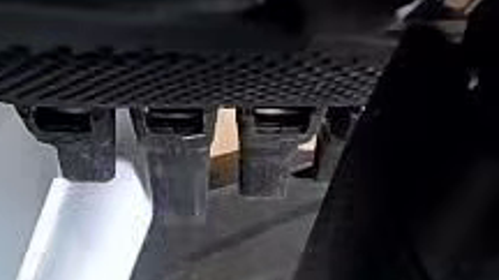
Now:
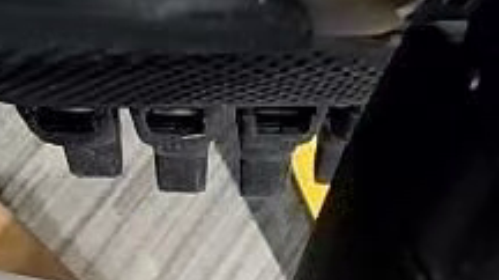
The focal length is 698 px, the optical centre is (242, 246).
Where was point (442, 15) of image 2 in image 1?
on the gripper
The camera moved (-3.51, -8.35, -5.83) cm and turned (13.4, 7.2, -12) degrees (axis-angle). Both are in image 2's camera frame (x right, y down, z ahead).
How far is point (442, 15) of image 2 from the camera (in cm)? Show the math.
In image 1: it moves with the camera, so can't triangulate
Depth by eye ≈ 6.1 cm
